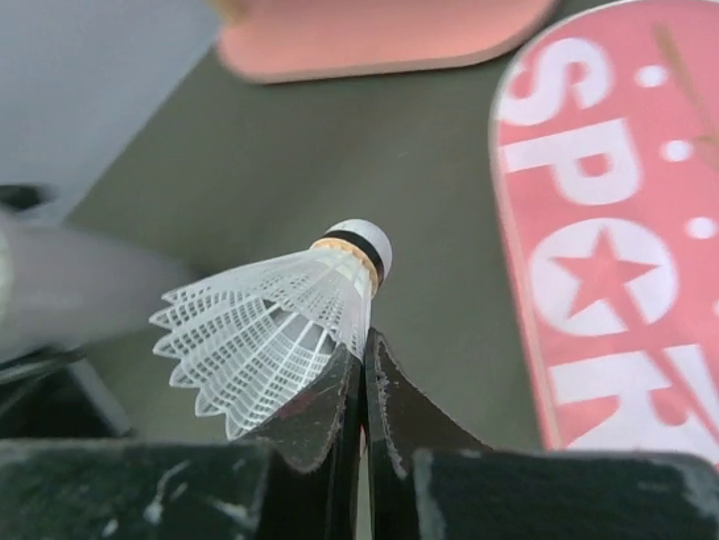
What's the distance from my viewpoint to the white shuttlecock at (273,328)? 15.6 centimetres
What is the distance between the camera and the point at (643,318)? 35.5 centimetres
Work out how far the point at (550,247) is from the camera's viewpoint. 39.6 centimetres
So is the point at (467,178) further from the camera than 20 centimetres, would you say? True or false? true
